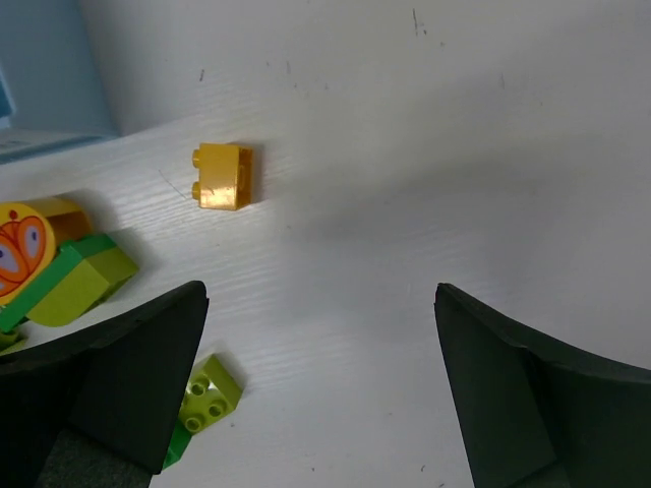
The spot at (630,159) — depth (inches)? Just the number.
8.6
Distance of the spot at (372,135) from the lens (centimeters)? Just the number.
21.7
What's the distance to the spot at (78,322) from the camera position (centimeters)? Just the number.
24.1
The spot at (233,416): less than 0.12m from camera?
no
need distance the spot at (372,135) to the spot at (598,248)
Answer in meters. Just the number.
0.145
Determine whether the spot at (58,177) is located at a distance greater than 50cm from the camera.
no
